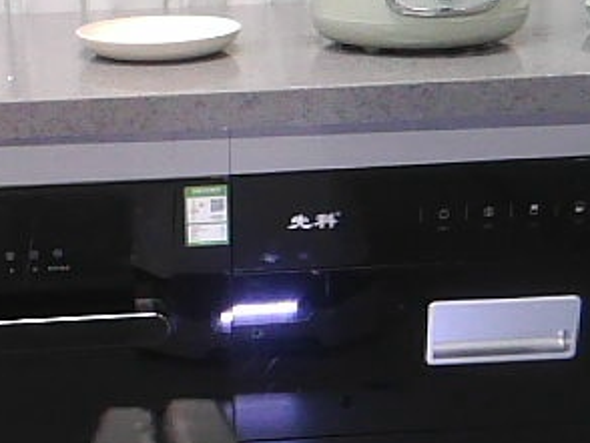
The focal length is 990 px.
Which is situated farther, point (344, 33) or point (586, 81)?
point (344, 33)

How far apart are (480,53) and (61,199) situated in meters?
0.493

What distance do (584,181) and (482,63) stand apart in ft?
0.530

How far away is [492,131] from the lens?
105.0 centimetres

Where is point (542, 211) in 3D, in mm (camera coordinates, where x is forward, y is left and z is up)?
(1094, -256, 10)

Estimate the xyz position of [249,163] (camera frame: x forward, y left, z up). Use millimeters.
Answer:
(1018, 46, 59)

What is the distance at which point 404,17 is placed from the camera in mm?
1095

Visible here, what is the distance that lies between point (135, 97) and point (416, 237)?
0.335 meters

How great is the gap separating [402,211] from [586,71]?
0.225 metres

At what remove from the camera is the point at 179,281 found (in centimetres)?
104.9

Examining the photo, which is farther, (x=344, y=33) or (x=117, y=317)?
(x=344, y=33)

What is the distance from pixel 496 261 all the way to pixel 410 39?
25.7cm

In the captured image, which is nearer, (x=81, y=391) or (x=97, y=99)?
(x=97, y=99)

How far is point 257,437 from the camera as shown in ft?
3.708

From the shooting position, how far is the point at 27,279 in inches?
40.04

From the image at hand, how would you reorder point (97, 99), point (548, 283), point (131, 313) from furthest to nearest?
point (548, 283)
point (131, 313)
point (97, 99)

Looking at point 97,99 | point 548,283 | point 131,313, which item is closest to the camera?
point 97,99

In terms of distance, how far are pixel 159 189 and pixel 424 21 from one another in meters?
0.338

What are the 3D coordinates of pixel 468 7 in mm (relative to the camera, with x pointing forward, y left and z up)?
(1095, -181, 227)

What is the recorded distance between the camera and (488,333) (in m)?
1.134

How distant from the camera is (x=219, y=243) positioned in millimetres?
1043

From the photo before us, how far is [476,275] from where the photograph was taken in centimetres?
110.8

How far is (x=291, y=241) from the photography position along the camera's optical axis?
3.467 ft
